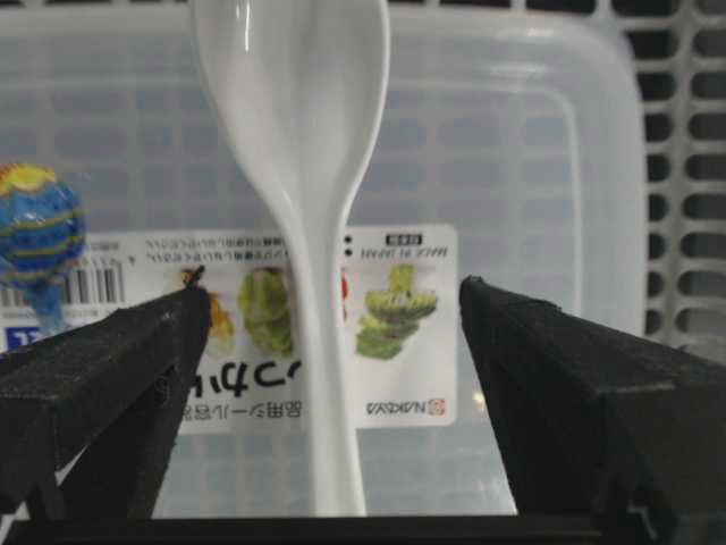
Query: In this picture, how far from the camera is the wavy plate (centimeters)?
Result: Not in the image.
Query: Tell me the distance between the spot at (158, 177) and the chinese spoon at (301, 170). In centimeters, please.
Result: 3.6 cm.
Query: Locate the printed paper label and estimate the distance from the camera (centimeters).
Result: (393, 329), 18.1 cm
